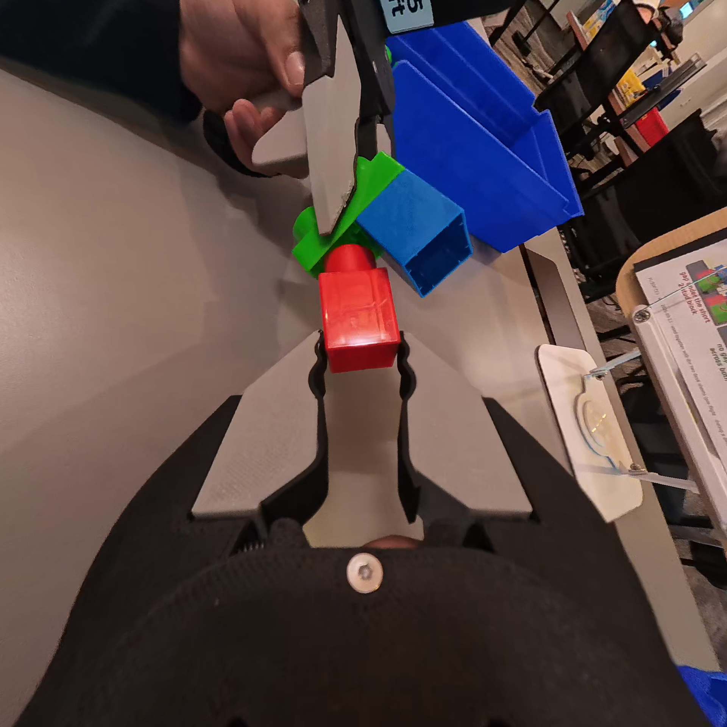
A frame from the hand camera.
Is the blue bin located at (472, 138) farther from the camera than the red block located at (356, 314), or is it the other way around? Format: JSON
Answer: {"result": "blue bin"}
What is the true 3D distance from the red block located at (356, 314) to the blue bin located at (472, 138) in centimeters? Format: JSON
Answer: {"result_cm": 28.0}
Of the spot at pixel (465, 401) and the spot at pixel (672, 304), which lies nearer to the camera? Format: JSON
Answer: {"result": "spot at pixel (465, 401)"}
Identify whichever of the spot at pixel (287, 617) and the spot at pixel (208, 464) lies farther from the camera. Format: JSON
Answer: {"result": "spot at pixel (208, 464)"}
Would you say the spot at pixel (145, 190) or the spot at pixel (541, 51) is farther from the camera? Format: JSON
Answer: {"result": "spot at pixel (541, 51)"}
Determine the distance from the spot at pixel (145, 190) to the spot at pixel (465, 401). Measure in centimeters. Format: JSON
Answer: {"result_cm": 24.6}
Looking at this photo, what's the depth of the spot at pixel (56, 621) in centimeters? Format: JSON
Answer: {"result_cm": 12.8}
